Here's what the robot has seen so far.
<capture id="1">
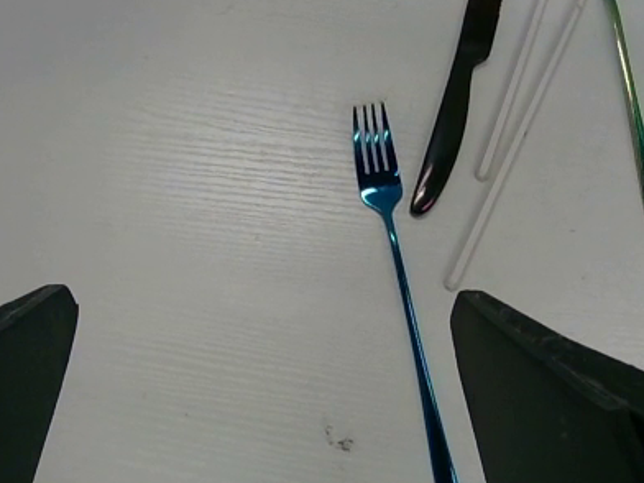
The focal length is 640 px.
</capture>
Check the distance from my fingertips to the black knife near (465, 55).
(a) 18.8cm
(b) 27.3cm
b

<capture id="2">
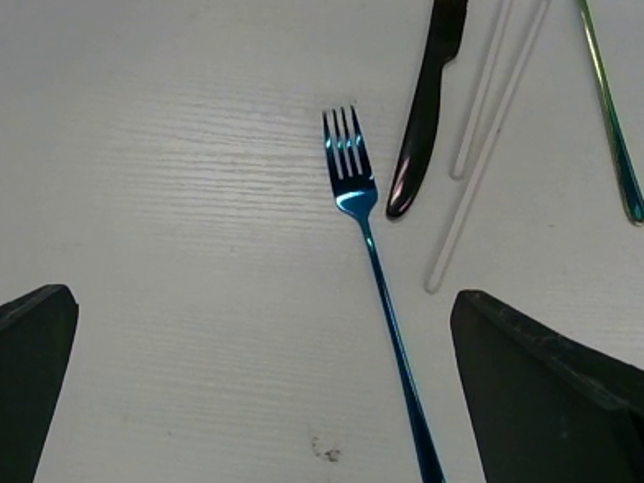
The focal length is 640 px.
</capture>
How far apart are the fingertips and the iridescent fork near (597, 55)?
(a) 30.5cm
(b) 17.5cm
a

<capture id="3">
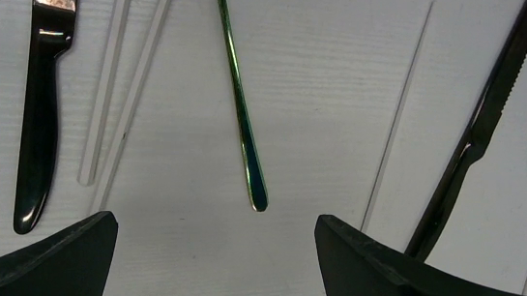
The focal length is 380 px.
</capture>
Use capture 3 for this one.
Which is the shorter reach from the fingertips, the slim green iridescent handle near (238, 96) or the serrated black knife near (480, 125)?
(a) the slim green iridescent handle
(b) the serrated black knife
a

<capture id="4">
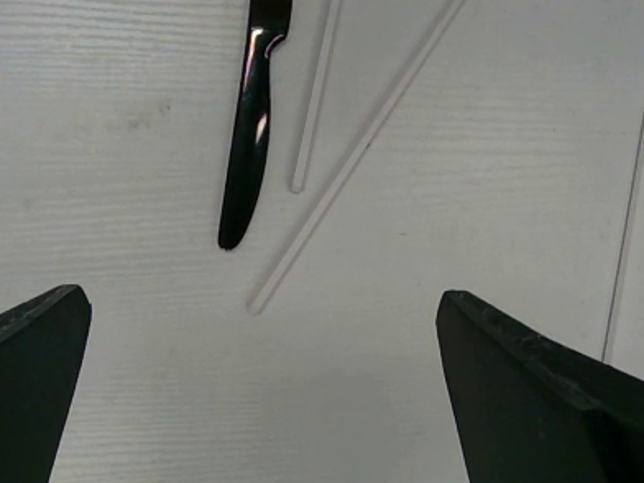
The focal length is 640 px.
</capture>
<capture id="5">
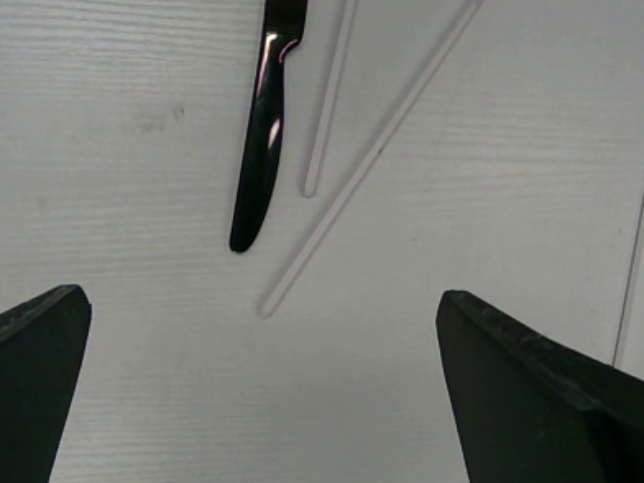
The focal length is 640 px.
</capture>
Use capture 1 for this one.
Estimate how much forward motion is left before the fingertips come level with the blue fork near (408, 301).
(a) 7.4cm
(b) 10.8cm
b

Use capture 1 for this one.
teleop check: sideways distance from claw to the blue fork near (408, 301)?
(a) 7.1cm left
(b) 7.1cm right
b

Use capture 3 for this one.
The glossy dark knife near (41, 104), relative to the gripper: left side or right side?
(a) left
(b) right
a

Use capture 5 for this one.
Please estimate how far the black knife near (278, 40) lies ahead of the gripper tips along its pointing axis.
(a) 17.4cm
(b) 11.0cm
a

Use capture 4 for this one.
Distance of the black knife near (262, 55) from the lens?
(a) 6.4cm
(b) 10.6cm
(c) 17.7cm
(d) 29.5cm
d

